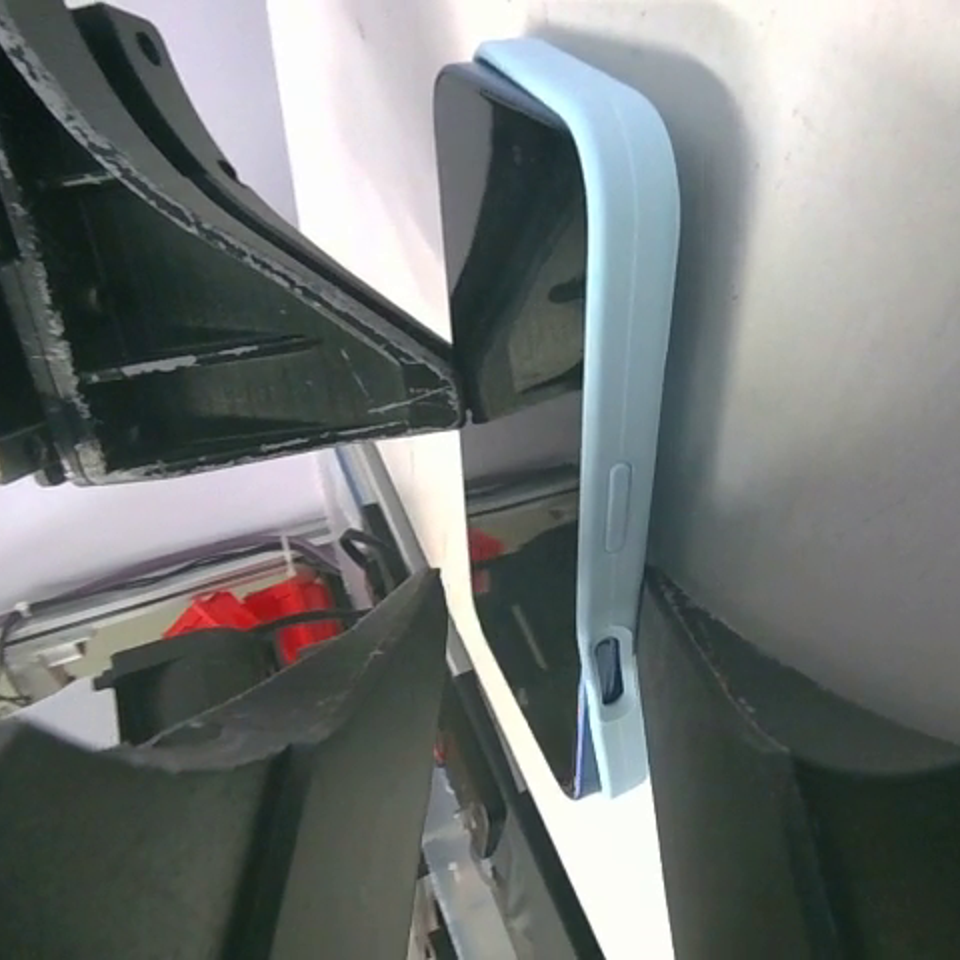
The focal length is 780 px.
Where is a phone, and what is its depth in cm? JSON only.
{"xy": [555, 155], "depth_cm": 10.6}
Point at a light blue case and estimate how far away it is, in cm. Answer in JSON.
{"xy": [613, 121], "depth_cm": 9.5}
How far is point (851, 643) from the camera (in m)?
0.11
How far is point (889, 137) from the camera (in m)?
0.08
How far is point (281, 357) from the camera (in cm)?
16.8
